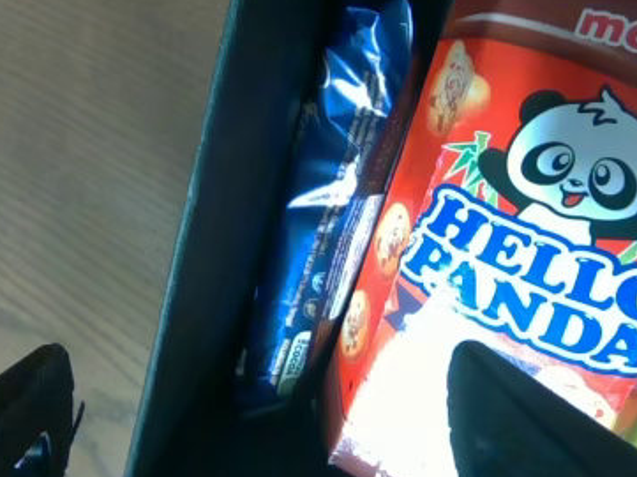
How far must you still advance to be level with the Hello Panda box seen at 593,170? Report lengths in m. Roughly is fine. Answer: About 0.04 meters.
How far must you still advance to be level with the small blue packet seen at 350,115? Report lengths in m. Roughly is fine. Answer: About 0.08 meters.
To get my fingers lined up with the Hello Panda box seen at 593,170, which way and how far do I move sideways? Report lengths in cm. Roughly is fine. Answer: Right 7 centimeters.
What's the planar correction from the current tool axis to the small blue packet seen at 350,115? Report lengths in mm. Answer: Right 26 millimeters, up 21 millimeters.
